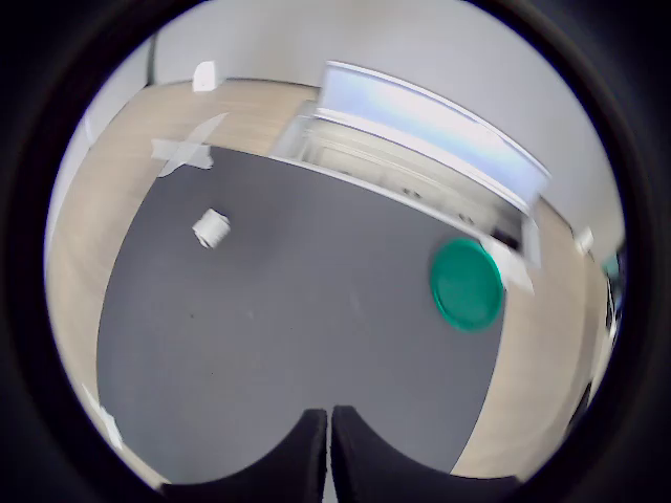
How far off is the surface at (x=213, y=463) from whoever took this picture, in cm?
15.6 centimeters.
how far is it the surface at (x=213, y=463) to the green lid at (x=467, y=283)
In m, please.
0.297 meters.
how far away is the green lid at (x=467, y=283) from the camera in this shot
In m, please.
0.257 meters.
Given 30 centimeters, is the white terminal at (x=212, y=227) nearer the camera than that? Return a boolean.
True
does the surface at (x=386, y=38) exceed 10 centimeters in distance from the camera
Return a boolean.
True
